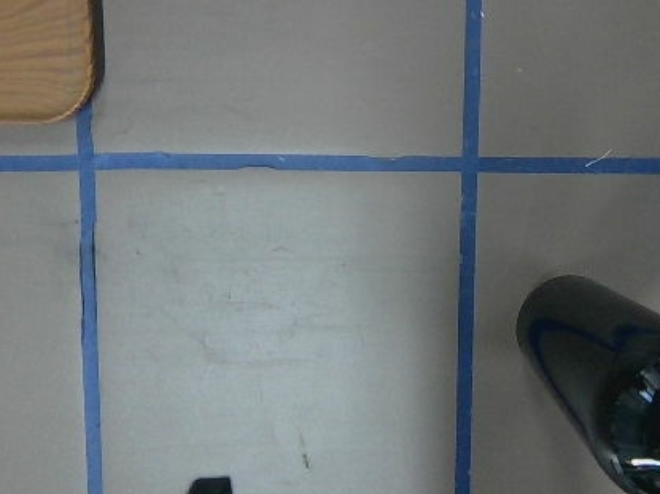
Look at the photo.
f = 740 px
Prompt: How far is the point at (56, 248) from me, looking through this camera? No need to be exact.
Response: It's about 49 centimeters away.

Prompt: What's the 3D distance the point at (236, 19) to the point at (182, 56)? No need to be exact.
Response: Estimated: 4 centimeters.

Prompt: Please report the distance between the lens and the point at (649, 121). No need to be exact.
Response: The depth is 44 centimeters.

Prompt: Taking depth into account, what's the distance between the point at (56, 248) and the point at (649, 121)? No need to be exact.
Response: About 38 centimeters apart.

